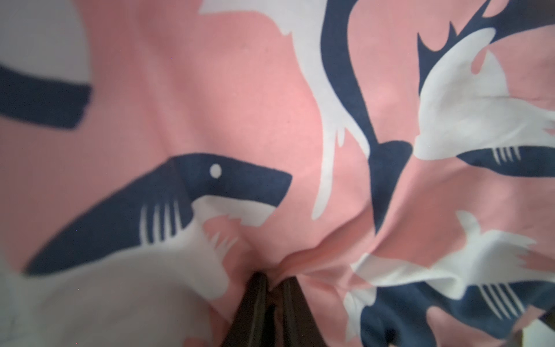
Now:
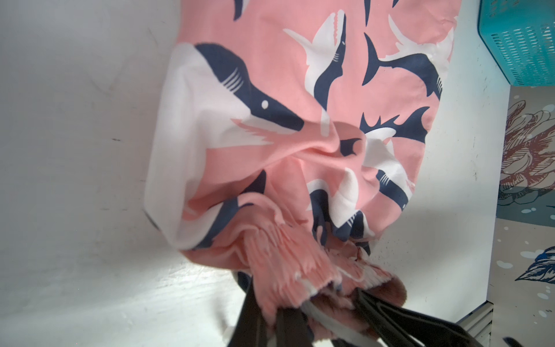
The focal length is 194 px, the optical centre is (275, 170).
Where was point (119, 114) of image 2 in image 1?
out of view
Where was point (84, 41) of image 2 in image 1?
out of view
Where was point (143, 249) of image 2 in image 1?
out of view
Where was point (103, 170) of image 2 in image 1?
out of view
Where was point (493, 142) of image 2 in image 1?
out of view
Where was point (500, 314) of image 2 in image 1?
out of view
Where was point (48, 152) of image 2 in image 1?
out of view
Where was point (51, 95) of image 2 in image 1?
out of view
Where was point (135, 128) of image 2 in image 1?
out of view
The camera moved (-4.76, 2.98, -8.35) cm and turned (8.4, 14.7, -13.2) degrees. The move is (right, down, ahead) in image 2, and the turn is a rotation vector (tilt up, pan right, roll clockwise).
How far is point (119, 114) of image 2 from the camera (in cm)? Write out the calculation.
Same point in image 1: out of view, so can't triangulate
Estimated depth: about 10.0 cm
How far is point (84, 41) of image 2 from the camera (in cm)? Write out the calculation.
Same point in image 1: out of view, so can't triangulate
Estimated depth: about 9.1 cm
